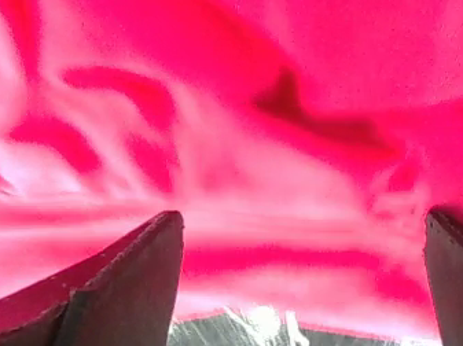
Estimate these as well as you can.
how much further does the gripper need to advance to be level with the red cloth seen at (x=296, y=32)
Around 25 mm.

